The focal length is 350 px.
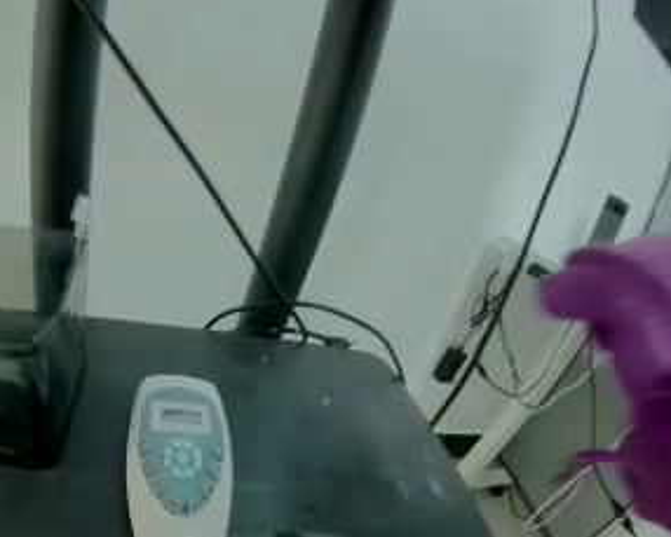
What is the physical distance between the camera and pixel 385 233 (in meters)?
0.781

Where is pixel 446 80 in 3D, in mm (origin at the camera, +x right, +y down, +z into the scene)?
(225, -354, 711)

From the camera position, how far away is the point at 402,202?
0.769 meters

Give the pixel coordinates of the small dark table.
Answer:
[371,451]

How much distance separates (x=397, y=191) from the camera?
0.756 metres

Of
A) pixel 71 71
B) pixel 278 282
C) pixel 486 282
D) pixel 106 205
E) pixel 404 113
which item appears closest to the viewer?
pixel 71 71

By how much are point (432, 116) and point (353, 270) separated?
0.338 meters

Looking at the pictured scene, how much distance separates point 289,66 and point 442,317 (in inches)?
25.37

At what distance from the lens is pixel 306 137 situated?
29.1 centimetres

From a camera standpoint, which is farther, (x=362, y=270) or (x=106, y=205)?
(x=362, y=270)

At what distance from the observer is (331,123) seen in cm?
28.7

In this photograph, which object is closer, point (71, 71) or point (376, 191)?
point (71, 71)

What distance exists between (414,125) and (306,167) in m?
0.495

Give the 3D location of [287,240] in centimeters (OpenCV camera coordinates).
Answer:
(-3.9, -2.4, 31.0)

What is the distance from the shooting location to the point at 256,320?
1.070 feet

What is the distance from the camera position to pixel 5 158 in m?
0.449

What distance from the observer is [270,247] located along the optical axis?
1.027 ft

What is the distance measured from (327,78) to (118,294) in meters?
0.567
